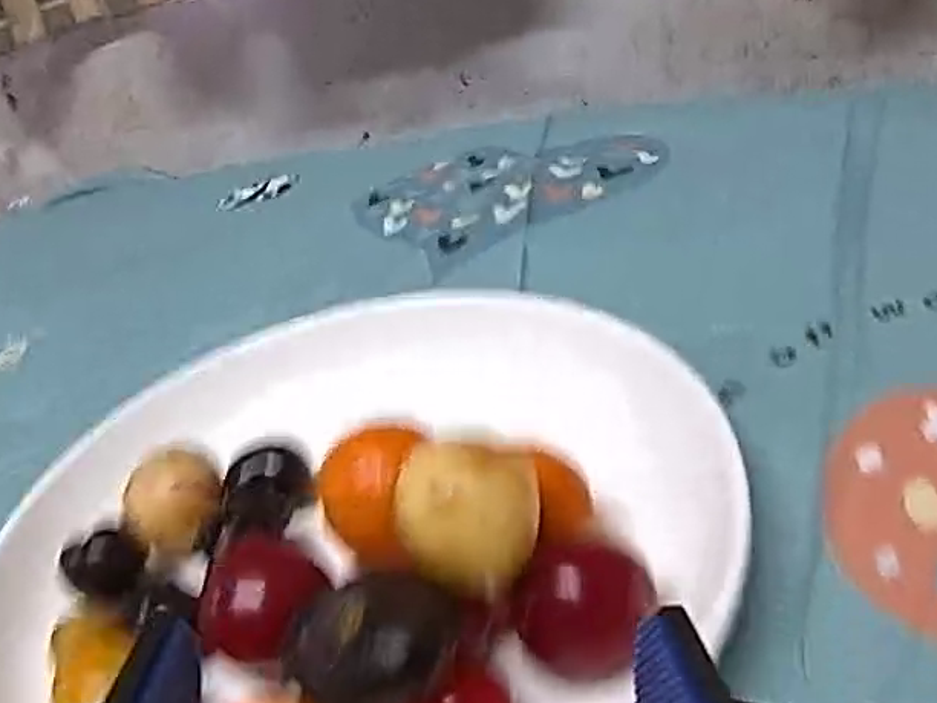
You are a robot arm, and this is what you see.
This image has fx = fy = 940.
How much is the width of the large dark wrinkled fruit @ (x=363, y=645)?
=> 1.6 inches
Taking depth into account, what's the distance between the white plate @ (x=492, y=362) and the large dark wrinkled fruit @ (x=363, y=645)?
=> 6.3 inches
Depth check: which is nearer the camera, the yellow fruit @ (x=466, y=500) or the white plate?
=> The yellow fruit
